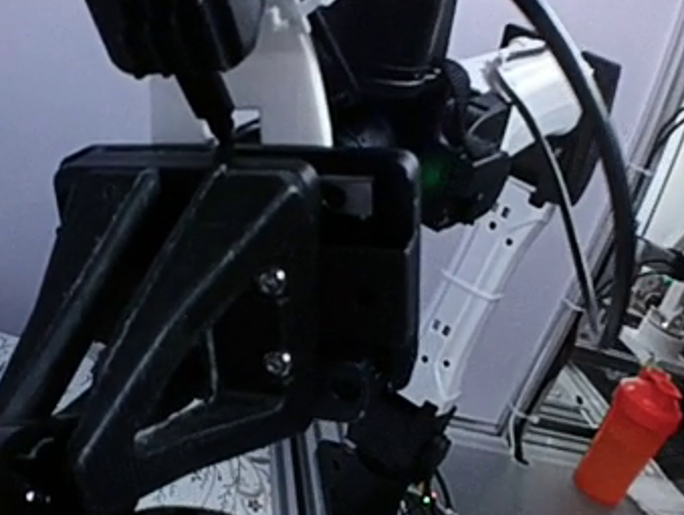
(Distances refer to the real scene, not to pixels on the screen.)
- distance from the spot at x=134, y=71 to the spot at x=283, y=75: 3.8 cm.
- camera range to the spot at x=553, y=176: 49.2 cm.
- the spot at x=473, y=485 camera range: 74.1 cm.
- est. distance the spot at x=400, y=382 to the spot at x=652, y=400: 69.2 cm.
- the spot at x=652, y=400 distance to camera: 75.9 cm.
- the spot at x=134, y=71 camera depth: 14.7 cm.
- the spot at x=85, y=209 camera range: 15.3 cm.
- measured depth of the spot at x=283, y=75: 16.7 cm.
